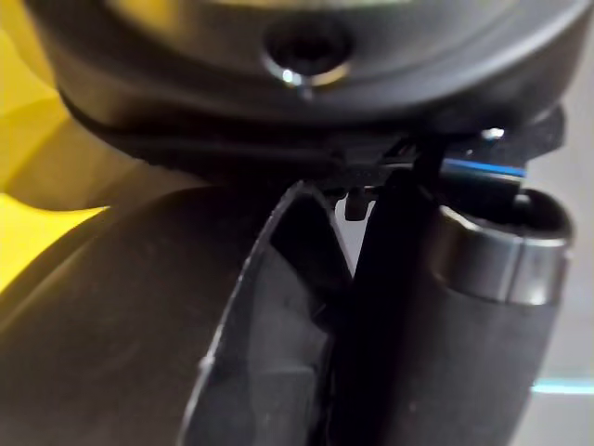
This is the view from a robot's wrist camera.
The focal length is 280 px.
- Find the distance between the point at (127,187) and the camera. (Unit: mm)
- 89 millimetres
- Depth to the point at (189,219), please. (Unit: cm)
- 6.8 centimetres
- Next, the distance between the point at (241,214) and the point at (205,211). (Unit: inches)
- 0.4 inches
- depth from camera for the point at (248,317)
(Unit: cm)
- 5.9 centimetres
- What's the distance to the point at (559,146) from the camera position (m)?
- 0.062 metres
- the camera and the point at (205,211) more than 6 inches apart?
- no
